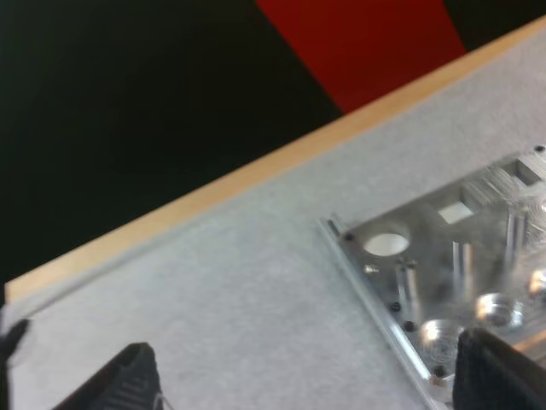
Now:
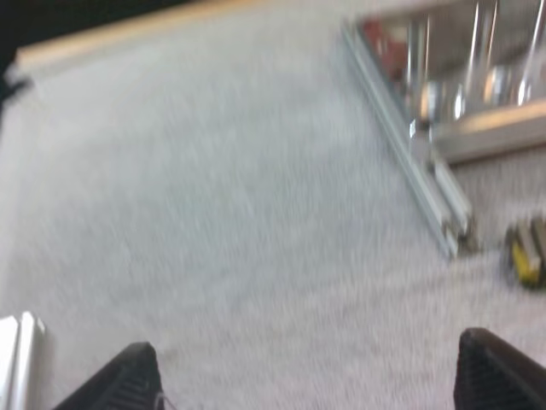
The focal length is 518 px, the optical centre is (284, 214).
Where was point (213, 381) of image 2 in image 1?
out of view
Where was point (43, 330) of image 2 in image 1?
out of view
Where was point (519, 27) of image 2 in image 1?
[491, 239]
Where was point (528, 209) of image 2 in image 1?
out of view
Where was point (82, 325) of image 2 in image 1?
out of view
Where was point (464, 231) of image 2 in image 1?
out of view
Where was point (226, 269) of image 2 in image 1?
out of view
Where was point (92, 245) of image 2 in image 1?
out of view
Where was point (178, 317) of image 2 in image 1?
out of view
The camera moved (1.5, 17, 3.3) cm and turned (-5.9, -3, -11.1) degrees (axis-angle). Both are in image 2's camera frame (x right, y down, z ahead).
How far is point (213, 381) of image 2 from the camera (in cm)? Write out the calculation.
In image 1: out of view, so can't triangulate
Depth ≈ 32.8 cm
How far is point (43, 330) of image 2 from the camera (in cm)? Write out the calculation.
In image 1: out of view, so can't triangulate
Depth ≈ 37.3 cm
